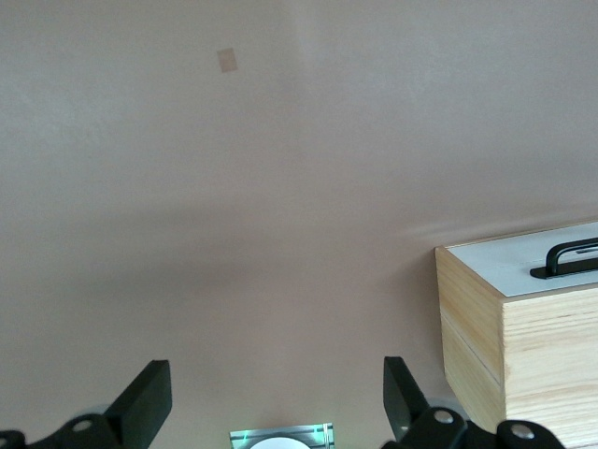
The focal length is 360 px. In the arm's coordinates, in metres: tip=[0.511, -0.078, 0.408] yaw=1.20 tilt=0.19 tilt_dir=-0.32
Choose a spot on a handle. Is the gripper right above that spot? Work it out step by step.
Handle: pixel (553, 270)
Spot straight below the gripper: (292, 196)
Offset right in the image ≈ 0.309 m
Offset up in the image ≈ -0.064 m
Image right, in the arm's axes = (cos(yaw), sin(yaw)) = (cos(1.20), sin(1.20)) = (0.362, 0.932)
Image up, in the arm's axes = (-sin(yaw), cos(yaw)) = (-0.932, 0.362)
Move = offset right * image right + offset up * image up = 0.309 * (0.362, 0.932) + (-0.064) * (-0.932, 0.362) = (0.172, 0.265) m
New position = tip + move = (0.511, -0.078) + (0.172, 0.265) = (0.683, 0.187) m
Distance to move = sqrt(0.172^2 + 0.265^2) = 0.316 m
Lined up (within 0.02 m)? 0.316 >= 0.02, so no
